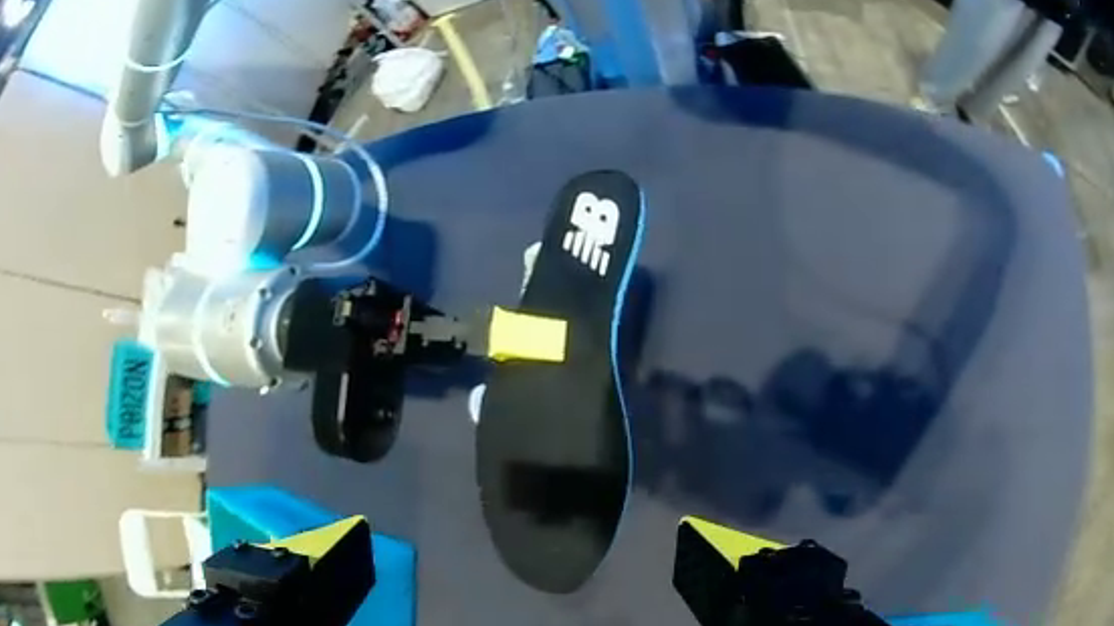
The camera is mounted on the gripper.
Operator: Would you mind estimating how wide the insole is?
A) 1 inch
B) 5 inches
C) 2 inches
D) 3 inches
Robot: D
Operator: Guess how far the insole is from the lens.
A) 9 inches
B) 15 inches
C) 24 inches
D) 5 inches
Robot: A
